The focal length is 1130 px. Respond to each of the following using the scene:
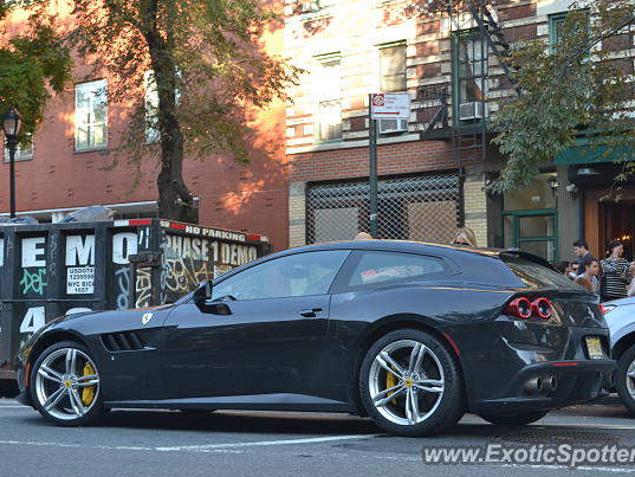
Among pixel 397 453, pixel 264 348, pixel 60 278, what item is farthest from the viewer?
pixel 60 278

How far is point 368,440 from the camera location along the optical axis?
7678 millimetres

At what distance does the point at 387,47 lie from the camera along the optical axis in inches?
915

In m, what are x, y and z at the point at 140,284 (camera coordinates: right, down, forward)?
(-1.93, 0.50, 12.27)

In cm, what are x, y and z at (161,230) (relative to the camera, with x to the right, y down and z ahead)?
(-169, -9, 1225)

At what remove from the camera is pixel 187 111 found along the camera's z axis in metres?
20.5

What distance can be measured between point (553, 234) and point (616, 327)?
1120 centimetres

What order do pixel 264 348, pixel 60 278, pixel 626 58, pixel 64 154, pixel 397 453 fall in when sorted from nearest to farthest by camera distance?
pixel 397 453, pixel 264 348, pixel 60 278, pixel 626 58, pixel 64 154

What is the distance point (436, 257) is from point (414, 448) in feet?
4.93

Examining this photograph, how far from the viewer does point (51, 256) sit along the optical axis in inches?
505

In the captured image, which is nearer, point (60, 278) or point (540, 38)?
point (60, 278)

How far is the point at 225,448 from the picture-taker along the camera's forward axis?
744 cm

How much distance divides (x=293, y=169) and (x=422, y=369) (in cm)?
1689

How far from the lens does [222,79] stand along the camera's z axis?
74.5ft

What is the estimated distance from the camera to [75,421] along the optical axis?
9.10 m

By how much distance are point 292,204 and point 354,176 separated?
168 cm

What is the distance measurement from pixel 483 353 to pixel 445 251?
0.94m

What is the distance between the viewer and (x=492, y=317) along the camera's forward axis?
7.49 m

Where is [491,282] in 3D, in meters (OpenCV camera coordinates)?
(1.20, 0.30, 7.75)

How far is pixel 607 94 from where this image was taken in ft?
48.7

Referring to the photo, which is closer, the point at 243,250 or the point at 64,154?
the point at 243,250

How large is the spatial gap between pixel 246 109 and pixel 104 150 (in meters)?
4.56
